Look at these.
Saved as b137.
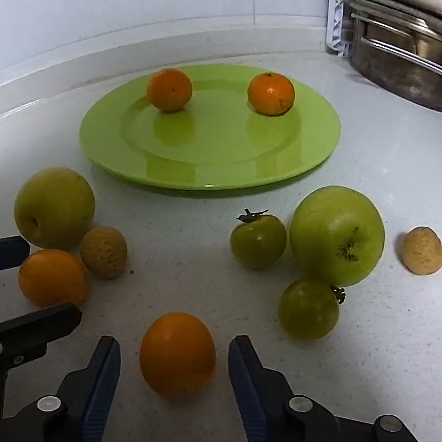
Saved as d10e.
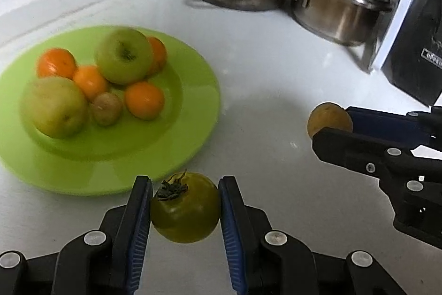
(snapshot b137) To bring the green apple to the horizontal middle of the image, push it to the left.
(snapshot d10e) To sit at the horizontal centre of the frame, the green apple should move right.
